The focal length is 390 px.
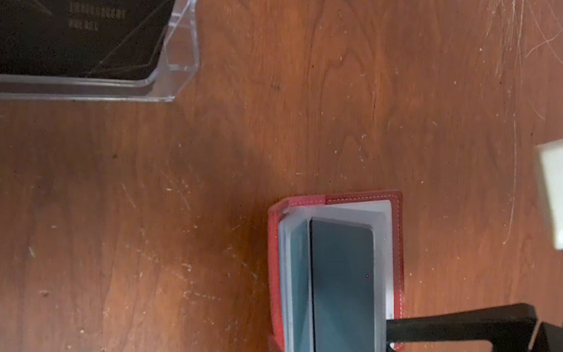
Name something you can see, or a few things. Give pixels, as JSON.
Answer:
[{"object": "clear tray", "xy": [188, 21]}]

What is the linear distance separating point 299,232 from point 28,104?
112mm

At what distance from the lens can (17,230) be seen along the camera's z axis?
0.157 m

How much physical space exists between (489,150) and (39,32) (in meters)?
0.316

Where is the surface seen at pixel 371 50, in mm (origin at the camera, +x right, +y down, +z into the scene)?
(59, -72, 251)

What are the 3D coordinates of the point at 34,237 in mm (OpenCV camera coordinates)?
(-88, 22, 159)

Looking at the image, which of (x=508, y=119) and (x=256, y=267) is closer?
(x=256, y=267)

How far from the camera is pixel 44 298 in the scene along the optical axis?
0.521 ft

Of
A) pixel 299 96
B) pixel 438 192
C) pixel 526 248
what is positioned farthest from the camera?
pixel 526 248

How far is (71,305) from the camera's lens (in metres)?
0.163

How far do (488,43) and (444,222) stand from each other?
0.500ft

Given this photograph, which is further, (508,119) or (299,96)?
(508,119)

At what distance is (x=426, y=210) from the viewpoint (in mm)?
277

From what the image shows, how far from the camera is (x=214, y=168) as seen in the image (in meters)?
0.194

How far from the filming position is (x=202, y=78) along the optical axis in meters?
0.194

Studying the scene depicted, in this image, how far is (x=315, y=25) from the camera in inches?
8.98

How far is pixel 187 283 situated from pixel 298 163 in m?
0.081

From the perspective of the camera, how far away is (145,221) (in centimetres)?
17.8
